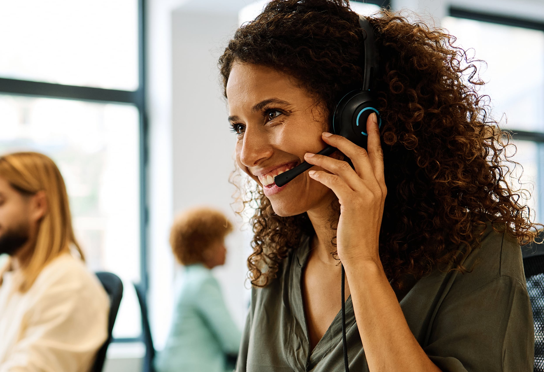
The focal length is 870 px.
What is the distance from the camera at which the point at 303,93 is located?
3.99 feet

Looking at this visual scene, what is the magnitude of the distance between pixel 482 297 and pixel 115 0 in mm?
4124

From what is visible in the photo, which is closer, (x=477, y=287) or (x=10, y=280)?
(x=477, y=287)

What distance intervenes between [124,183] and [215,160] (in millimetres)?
538

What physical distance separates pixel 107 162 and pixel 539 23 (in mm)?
3309

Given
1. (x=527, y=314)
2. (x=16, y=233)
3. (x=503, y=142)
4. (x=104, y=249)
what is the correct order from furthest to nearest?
(x=104, y=249), (x=16, y=233), (x=503, y=142), (x=527, y=314)

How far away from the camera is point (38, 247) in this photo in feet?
7.87

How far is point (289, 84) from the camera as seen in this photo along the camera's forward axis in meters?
1.22

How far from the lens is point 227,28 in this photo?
191 inches

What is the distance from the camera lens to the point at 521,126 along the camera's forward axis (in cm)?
625

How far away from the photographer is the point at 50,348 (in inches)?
82.1

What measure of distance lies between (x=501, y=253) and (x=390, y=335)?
202 millimetres

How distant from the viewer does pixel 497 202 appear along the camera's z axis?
121cm

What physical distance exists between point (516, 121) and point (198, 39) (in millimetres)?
2530

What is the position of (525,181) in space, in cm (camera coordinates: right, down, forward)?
(146, -2, 533)

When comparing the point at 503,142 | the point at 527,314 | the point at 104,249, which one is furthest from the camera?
the point at 104,249

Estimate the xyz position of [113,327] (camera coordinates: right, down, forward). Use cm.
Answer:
(-38, 34, 207)

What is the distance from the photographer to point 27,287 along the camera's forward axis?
2.34 metres

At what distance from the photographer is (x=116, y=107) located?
191 inches

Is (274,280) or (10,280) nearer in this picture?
(274,280)

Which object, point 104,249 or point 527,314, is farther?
point 104,249

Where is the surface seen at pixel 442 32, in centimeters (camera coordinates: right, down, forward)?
(25, -22, 134)

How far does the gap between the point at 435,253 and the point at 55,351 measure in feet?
4.06
